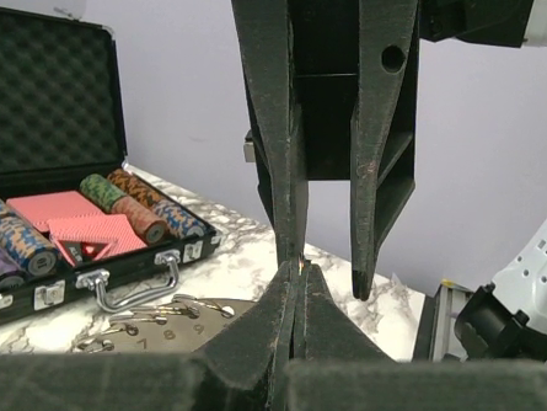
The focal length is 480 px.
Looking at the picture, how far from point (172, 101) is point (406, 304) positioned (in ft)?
1.710

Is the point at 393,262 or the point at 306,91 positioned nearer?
the point at 306,91

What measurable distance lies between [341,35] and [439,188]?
0.602m

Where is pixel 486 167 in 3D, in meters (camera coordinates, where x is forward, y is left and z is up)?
(0.702, -0.322, 0.057)

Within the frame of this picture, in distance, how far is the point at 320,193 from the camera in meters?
0.800

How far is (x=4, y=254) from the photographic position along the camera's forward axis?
0.481 meters

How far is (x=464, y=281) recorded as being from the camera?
0.765 meters

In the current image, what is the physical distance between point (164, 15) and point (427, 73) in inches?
17.39

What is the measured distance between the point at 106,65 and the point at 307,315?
0.713 metres

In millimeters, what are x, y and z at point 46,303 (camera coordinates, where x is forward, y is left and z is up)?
(470, 212, -92)

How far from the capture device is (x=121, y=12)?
2.785 feet

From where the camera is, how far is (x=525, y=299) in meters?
0.413

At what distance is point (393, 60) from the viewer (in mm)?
163

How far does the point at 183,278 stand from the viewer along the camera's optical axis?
0.602 metres

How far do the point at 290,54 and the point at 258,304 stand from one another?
0.327 ft

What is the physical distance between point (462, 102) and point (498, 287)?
34.2 centimetres

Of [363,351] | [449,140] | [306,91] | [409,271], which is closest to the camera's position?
[363,351]

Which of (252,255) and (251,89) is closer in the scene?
(251,89)

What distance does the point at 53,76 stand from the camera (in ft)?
2.213

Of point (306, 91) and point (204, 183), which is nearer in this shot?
point (306, 91)

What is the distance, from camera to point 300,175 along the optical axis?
0.604 ft

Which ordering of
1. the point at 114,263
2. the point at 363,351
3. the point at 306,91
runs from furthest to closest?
the point at 114,263 → the point at 306,91 → the point at 363,351

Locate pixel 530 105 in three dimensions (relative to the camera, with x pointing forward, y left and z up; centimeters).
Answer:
(65.5, -36.6, 14.3)
